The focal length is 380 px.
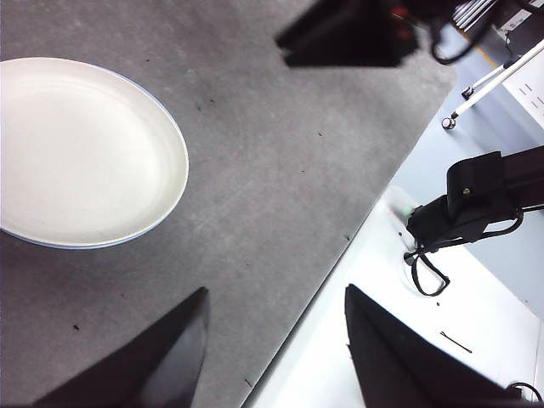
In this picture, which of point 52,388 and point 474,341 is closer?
point 52,388

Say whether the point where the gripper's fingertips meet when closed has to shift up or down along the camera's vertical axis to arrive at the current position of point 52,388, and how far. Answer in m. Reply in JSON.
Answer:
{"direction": "down", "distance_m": 0.109}

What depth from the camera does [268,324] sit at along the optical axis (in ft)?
1.306

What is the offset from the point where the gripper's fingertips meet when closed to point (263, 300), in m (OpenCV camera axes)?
(-0.017, 0.072, 0.284)

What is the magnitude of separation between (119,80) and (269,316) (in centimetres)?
28.7

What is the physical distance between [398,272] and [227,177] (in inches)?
10.29

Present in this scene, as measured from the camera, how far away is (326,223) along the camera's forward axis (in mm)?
498

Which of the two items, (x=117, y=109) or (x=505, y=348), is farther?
(x=505, y=348)

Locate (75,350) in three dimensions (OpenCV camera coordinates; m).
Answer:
(-0.161, 0.116, 0.308)

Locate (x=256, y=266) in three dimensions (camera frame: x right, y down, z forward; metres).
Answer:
(-0.024, 0.068, 0.421)

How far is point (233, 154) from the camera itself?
0.472 m

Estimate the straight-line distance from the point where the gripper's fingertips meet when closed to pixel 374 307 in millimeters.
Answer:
32

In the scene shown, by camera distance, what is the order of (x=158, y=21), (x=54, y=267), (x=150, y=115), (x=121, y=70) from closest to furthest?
(x=54, y=267) → (x=150, y=115) → (x=121, y=70) → (x=158, y=21)

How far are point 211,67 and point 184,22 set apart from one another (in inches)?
3.03

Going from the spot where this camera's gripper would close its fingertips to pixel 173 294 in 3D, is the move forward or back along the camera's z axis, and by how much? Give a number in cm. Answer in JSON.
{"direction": "forward", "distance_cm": 24.2}

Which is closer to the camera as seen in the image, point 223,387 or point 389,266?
point 223,387

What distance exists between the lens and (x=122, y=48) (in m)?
0.458

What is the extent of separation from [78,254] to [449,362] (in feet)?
1.103

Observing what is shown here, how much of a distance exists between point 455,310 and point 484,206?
0.557 ft

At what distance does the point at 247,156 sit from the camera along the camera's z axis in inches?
18.94

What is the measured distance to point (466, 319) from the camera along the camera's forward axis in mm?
542

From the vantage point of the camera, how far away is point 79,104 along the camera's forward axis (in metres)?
0.380

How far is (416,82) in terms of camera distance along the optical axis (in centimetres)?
77.7

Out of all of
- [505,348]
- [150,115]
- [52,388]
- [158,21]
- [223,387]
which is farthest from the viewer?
[505,348]

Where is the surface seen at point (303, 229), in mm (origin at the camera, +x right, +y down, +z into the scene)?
(30, 31, 474)

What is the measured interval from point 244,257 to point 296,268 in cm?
6.5

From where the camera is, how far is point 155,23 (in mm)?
501
